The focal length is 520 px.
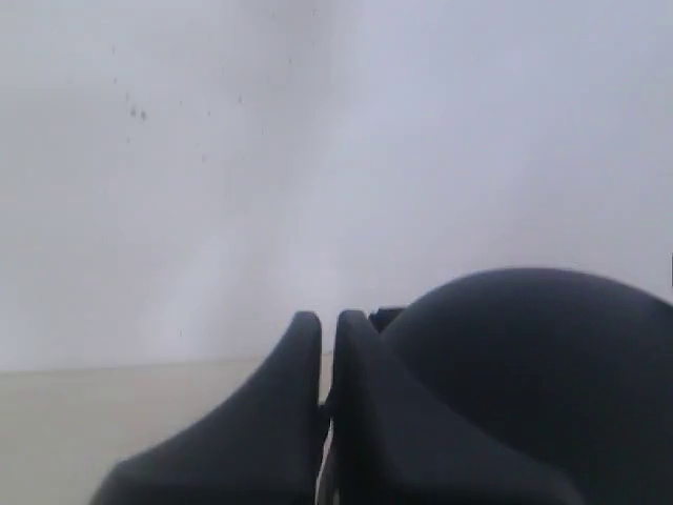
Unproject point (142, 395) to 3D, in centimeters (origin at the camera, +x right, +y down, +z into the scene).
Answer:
(-23.5, 20.3, 63.7)

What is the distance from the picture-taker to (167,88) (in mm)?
512

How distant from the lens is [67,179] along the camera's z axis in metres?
0.532

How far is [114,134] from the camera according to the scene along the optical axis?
521mm

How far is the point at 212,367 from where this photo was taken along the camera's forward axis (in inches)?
27.56

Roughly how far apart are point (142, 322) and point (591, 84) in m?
0.617

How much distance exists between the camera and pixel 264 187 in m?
0.592

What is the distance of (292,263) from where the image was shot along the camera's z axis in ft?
2.151

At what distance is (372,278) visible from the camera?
27.64 inches

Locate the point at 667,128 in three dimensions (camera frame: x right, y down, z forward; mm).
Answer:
(439, -133, 691)

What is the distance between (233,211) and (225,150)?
0.076 metres

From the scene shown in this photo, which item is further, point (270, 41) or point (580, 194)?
point (580, 194)

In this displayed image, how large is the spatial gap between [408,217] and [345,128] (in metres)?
0.152

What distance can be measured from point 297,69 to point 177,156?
0.509ft

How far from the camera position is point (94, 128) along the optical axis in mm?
514

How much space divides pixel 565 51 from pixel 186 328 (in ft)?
1.850

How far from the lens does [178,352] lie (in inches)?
26.86

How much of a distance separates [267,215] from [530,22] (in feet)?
1.182

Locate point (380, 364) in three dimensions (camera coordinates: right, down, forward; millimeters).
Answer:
(8, 25, 96)

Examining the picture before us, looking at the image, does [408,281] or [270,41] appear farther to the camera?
[408,281]
